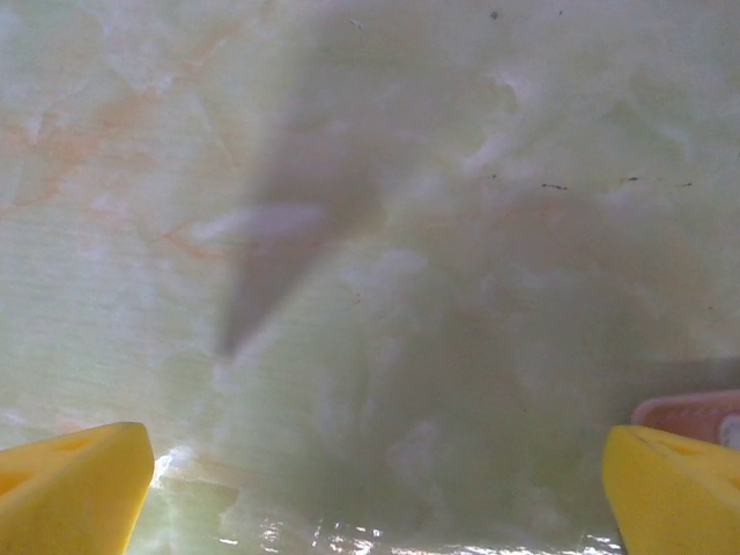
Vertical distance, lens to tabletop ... 10 cm
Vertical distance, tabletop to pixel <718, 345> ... 0 cm
